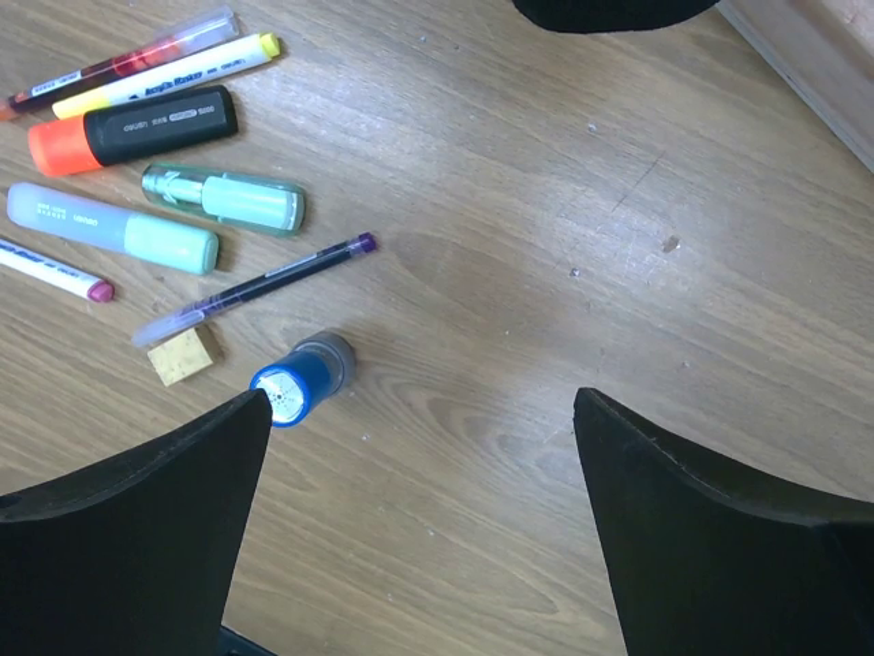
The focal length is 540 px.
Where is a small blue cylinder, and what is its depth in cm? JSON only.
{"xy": [298, 379], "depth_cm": 22.4}
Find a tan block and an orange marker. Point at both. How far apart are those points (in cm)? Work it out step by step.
Tan block: pixel (185, 353), depth ~ 28.4 cm
Orange marker: pixel (138, 133), depth ~ 26.4 cm
Difference in the image plane ~ 11.1 cm
Depth difference = 28.4 - 26.4 = 2.0 cm
Total distance = sqrt(difference in the image plane**2 + depth difference**2) = sqrt(11.1**2 + 2.0**2) = 11.3 cm
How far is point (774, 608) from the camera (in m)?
0.061
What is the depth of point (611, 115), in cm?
24.9
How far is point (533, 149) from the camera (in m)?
0.256
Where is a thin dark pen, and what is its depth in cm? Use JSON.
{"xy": [261, 286], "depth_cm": 27.7}
